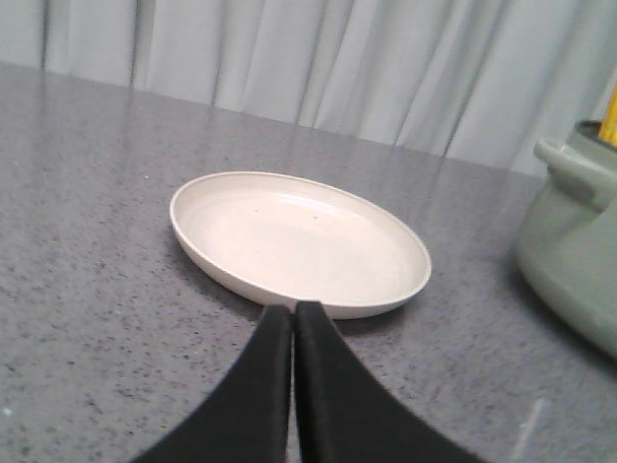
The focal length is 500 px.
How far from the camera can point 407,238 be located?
1.345 feet

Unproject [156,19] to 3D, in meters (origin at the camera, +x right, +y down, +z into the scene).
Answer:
(-0.207, -0.289, 0.672)

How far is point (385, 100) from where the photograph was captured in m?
0.763

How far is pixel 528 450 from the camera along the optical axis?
0.272m

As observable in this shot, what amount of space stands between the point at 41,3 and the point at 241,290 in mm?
599

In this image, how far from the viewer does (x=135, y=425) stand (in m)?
0.221

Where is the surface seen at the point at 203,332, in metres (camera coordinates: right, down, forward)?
(-0.059, 0.057, 0.285)

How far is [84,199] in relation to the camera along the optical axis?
38.7 centimetres

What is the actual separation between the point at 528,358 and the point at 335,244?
0.520 ft

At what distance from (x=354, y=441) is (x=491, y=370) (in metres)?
0.288

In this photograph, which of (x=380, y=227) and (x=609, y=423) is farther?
(x=380, y=227)

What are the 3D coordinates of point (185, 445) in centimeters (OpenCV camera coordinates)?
(-1.6, 2.7, 6.5)

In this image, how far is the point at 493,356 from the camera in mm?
340

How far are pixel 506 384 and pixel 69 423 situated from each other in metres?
0.244

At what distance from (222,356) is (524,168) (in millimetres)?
697

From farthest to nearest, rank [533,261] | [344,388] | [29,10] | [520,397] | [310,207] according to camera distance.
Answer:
[29,10], [310,207], [533,261], [520,397], [344,388]

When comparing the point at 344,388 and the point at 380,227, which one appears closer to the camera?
the point at 344,388

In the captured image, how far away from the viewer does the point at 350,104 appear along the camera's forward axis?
2.459 ft

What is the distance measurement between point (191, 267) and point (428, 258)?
172mm

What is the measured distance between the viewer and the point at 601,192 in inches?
13.45

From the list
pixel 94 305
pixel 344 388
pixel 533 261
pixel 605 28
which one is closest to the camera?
pixel 344 388

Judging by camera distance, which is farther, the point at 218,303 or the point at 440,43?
the point at 440,43

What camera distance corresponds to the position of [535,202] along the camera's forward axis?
419 mm
